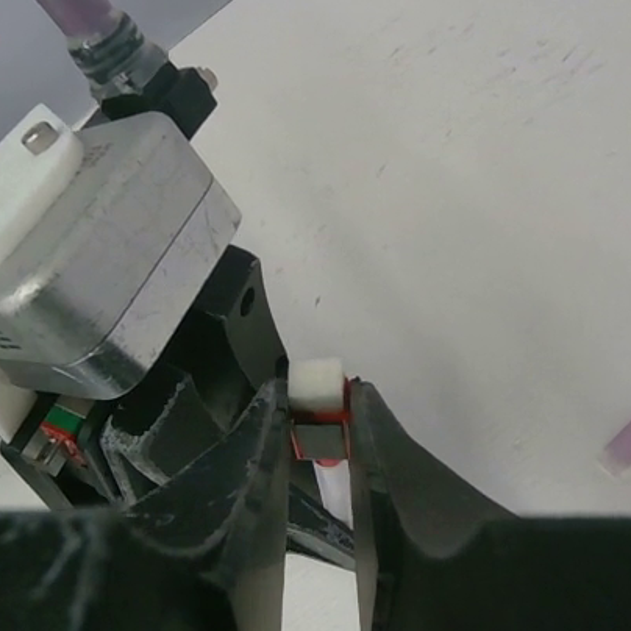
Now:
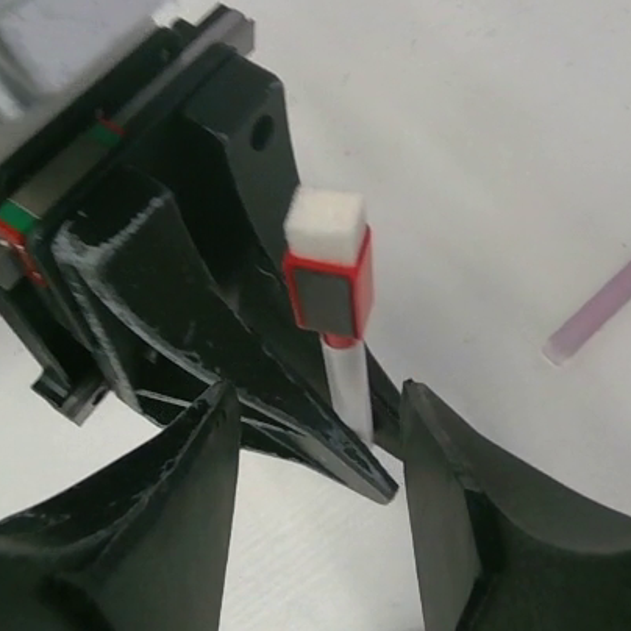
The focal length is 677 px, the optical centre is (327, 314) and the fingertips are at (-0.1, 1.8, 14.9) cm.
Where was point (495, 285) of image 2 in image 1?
[545, 386]
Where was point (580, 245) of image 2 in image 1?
out of view
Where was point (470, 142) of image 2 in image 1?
[512, 235]
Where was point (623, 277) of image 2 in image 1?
out of view
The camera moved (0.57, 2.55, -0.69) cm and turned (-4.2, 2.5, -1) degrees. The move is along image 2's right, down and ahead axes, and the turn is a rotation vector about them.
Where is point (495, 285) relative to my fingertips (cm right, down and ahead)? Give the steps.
In image 1: (545, 386)
Lens distortion: small
Corrected for the turn = (545, 386) rotated by (4.2, -2.5, 1) degrees = (511, 339)
Parallax in y = 339 - 285 = 54 px
Pixels from centre = 339 - 314 = 25 px
Depth = (focal length * move down - pixels from centre * move ahead) / parallax = (677 * 2.55 - 25 * (-0.69)) / 54 = (1726.35 - (-17.25)) / 54 = 1743.6 / 54 = 32.3 cm
Right of the camera = (x - centre x) * depth / focal length = (495 - 327) * 32.3 / 677 = 8.0 cm
Down from the camera = (y - centre y) * depth / focal length = (285 - 314) * 32.3 / 677 = -1.4 cm
From the fingertips = (right, down, depth) - fingertips = (8.0, -1.4, 32.3) - (-0.1, 1.8, 14.9) = (8.1, -3.2, 17.4) cm
Would the fingertips close on that exact spot? no
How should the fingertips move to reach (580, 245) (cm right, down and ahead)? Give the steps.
In image 1: out of view, so can't triangulate
Estimated depth ≈ 31.4 cm
Right of the camera = (x - centre x) * depth / focal length = (580 - 327) * 31.4 / 677 = 11.7 cm
Down from the camera = (y - centre y) * depth / focal length = (245 - 314) * 31.4 / 677 = -3.2 cm
From the fingertips = (right, down, depth) - fingertips = (11.7, -3.2, 31.4) - (-0.1, 1.8, 14.9) = (11.8, -5.0, 16.5) cm
Would the fingertips close on that exact spot? no
